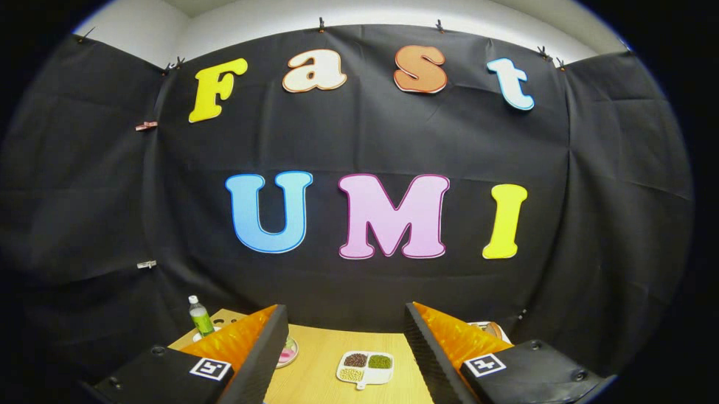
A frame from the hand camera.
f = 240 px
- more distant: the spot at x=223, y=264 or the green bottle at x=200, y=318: spot at x=223, y=264
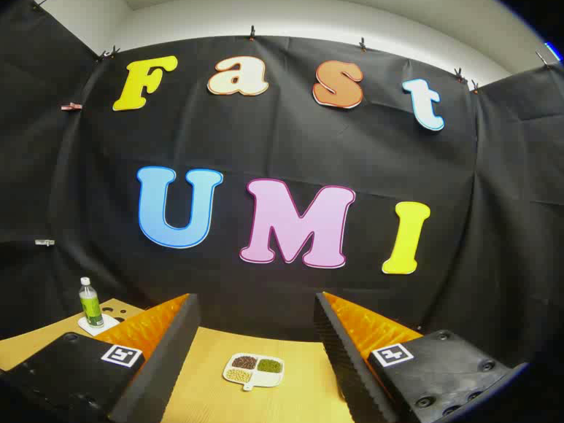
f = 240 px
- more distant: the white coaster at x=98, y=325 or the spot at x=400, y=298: spot at x=400, y=298
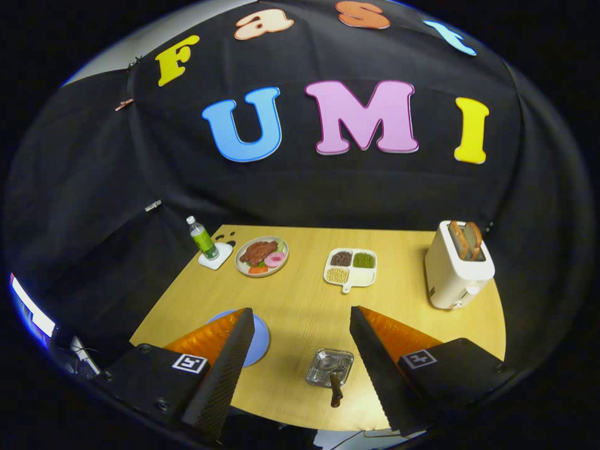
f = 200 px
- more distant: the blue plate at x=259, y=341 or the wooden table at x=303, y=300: wooden table
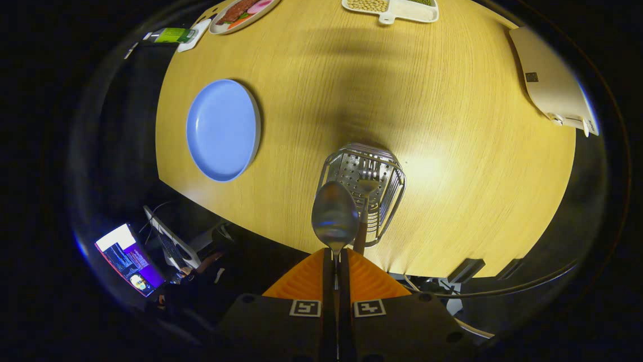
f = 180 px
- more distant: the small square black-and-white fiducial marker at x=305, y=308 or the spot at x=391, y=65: spot at x=391, y=65
